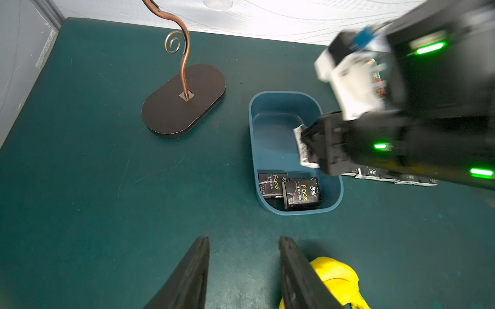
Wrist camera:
Query: How deep is the black pocket tissue pack seen at [302, 149] relative to the fingertips, in the gripper's pointing direction? Tell me briefly.
Result: Looks like 182 millimeters.
Query: which way to nudge the arm for the black pocket tissue pack seen at [302, 149], left or right
Tell me briefly.
Result: Right, as far as I can tell.
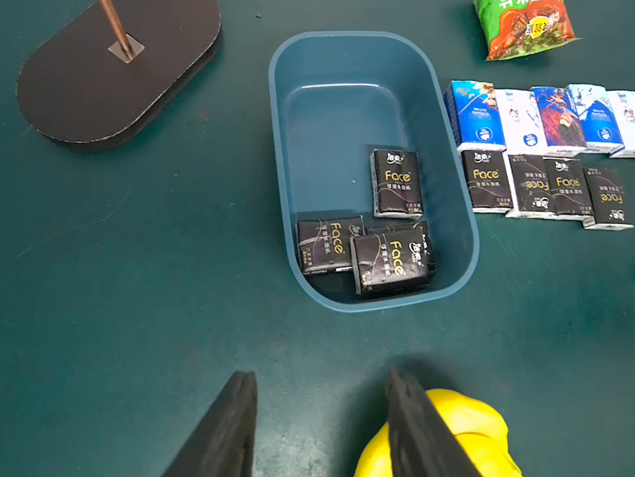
Query: How deep is the shallow blue box seen at [337, 127] relative to the fingertips, in the gripper's pointing direction? Tell me briefly.
Result: Looks like 295 millimeters.
Query: which way to nudge the arm for the shallow blue box seen at [337, 127], left or right
Tell me briefly.
Result: Right, as far as I can tell.
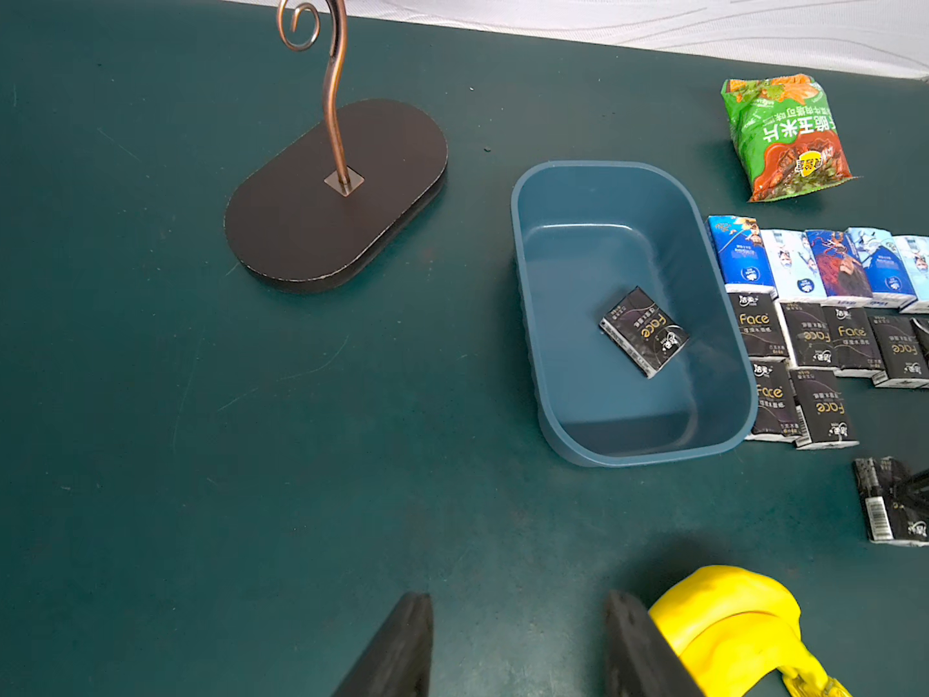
Query: How deep is the single black pack seen at [644, 330] relative to the fingertips, in the gripper's pointing direction? Tell me briefly.
Result: Looks like 281 millimeters.
Query: which way to nudge the arm for the black tissue pack seen at [893, 503], left or right
Tell me briefly.
Result: Right, as far as I can tell.
